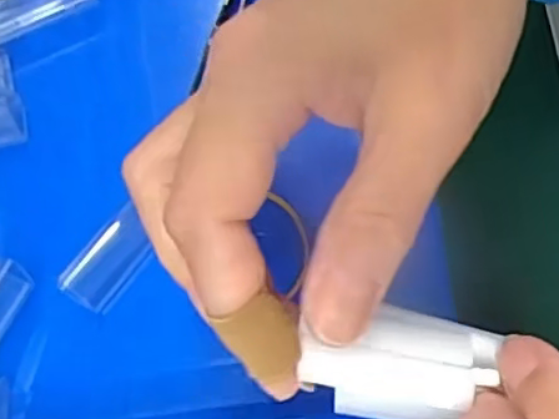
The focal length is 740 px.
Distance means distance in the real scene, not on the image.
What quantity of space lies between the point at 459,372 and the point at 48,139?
0.603ft

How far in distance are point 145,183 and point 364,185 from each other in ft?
0.23

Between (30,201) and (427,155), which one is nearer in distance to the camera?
(427,155)

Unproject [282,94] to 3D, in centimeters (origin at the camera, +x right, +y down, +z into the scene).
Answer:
(0.1, -2.6, 16.9)

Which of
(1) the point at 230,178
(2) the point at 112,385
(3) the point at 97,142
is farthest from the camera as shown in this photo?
(3) the point at 97,142

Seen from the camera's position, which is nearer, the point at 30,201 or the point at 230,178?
the point at 230,178

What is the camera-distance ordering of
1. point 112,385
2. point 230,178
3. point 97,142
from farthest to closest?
point 97,142, point 112,385, point 230,178

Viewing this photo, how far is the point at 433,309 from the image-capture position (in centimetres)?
21.0

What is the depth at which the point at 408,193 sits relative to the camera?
0.563 ft

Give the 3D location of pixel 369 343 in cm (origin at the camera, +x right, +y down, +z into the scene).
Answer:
(2.3, 3.4, 18.6)

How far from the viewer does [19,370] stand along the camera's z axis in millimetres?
266

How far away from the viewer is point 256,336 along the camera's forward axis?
0.566 feet

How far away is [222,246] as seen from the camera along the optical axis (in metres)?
0.17

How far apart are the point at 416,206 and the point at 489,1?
0.06 meters

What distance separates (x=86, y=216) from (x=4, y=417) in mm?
75

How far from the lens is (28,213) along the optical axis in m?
0.28

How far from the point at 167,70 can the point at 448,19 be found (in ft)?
0.50

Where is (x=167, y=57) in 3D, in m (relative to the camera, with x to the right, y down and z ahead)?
(-0.045, -0.061, 0.302)

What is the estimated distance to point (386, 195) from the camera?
0.17 m

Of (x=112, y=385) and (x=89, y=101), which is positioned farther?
(x=89, y=101)

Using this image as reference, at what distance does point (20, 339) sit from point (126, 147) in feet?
0.27

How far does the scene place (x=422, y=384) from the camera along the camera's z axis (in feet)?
0.60

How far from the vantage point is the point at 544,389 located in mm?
166
